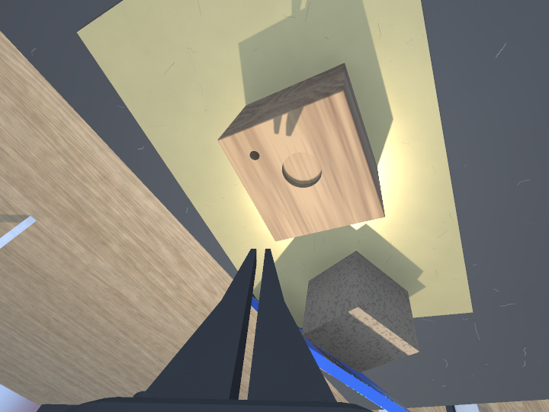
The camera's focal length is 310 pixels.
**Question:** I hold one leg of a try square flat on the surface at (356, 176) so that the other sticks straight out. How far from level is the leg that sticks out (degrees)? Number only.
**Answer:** 90

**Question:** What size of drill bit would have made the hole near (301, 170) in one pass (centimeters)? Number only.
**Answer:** 2.4

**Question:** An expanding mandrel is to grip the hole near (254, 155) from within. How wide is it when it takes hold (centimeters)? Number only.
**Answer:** 0.6

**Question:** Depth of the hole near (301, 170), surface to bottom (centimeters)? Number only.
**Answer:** 0.4

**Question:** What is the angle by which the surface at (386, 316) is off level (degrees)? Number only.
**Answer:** 90

